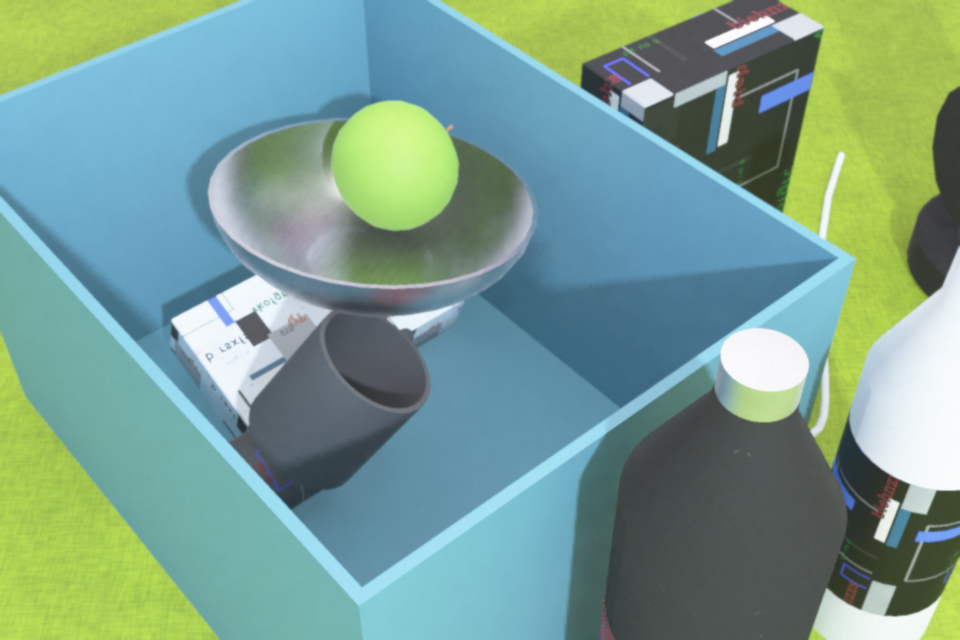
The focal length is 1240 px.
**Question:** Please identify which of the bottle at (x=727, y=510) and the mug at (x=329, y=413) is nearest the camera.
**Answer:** The bottle.

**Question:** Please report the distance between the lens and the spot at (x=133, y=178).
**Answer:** 78.9 cm.

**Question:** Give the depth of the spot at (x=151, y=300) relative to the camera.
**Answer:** 85.6 cm.

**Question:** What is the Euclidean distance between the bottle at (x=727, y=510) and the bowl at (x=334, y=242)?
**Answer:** 36.6 cm.

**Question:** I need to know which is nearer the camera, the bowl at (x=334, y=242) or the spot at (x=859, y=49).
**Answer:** The bowl at (x=334, y=242).

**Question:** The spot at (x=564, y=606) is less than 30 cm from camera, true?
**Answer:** No.

